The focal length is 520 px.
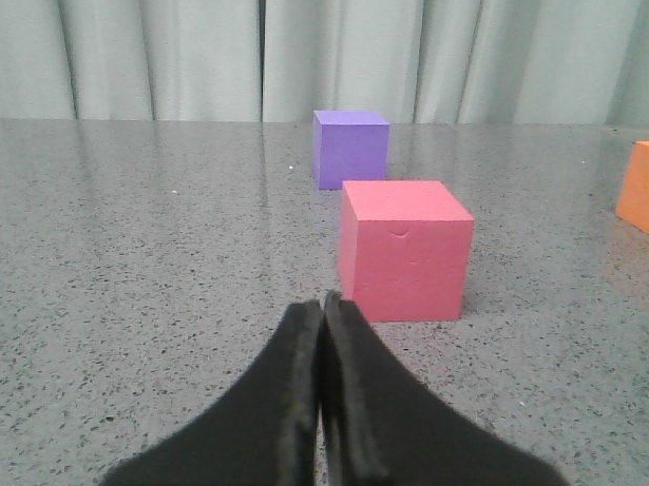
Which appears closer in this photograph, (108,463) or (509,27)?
(108,463)

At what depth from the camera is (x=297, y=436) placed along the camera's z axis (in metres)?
0.070

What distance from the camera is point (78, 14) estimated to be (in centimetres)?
62.3

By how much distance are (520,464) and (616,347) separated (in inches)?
9.56

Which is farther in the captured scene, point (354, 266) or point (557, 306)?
point (557, 306)

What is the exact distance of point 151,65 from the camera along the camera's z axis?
663 millimetres

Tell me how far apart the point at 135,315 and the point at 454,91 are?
0.573 meters

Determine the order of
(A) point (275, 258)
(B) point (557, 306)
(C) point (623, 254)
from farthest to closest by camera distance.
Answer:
(C) point (623, 254), (A) point (275, 258), (B) point (557, 306)

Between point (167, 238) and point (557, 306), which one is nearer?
point (557, 306)

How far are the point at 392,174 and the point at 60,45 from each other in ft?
1.465

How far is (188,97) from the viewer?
2.223 feet

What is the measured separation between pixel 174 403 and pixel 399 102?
568mm

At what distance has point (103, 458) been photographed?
197 mm

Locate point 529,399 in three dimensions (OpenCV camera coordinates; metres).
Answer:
(0.090, 0.068, 0.233)

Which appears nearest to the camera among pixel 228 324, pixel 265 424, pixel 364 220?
pixel 265 424

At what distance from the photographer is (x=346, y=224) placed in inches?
11.45

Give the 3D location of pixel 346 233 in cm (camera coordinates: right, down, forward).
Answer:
(1.2, -0.5, 29.1)

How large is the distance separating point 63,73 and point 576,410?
2.184 feet

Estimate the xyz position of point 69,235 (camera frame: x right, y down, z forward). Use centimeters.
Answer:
(-17.8, -0.5, 36.3)

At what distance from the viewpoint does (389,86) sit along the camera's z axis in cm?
69.1

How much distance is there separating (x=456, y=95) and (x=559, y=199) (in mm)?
306

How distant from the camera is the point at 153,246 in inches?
13.86

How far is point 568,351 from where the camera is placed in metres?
0.264
